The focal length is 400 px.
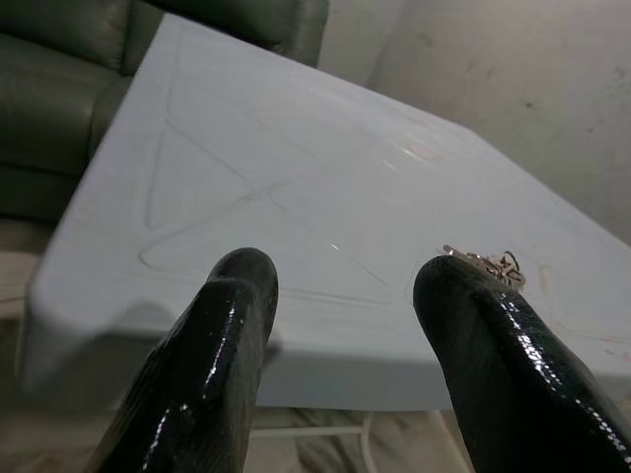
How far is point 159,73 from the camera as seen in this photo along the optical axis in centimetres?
40.5

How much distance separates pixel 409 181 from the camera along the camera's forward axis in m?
0.426

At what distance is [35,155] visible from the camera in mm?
912

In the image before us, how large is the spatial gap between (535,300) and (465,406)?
0.806 feet

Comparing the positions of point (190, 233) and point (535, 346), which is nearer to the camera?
point (535, 346)

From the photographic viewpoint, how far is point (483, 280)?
8.2cm

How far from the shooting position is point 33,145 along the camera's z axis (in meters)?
0.895

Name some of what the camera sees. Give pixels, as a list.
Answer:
- keys (484, 262)

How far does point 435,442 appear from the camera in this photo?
1066 millimetres

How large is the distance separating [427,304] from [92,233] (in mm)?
143

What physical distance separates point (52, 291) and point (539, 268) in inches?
13.95

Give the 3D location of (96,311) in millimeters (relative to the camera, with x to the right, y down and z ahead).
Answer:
(-78, 26, 135)

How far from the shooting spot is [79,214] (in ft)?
0.573

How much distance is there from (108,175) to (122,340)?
11.2 cm

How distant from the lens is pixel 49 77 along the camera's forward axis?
0.946m

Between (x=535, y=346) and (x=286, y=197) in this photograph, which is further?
(x=286, y=197)

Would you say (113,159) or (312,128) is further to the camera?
(312,128)

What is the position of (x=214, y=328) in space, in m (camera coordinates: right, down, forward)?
(-0.018, 0.015, 0.066)
